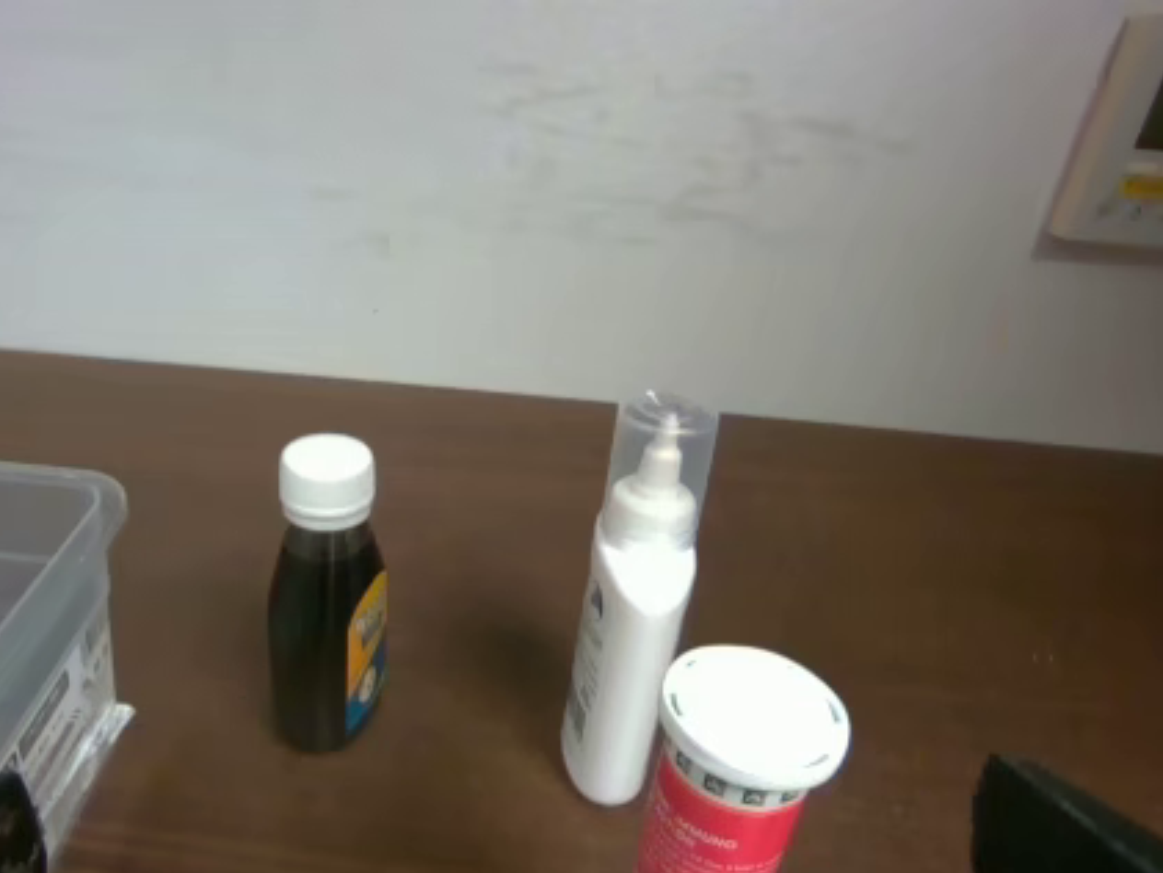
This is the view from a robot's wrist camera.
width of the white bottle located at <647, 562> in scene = 3.0 cm
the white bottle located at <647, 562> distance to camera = 27.0 cm
